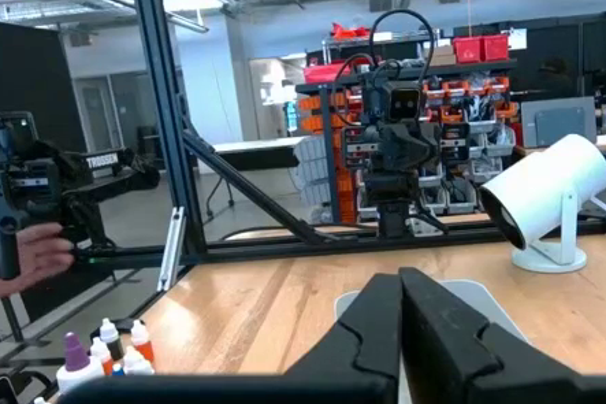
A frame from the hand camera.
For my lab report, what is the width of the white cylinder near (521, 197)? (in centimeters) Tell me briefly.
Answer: 8.3 centimeters or so.
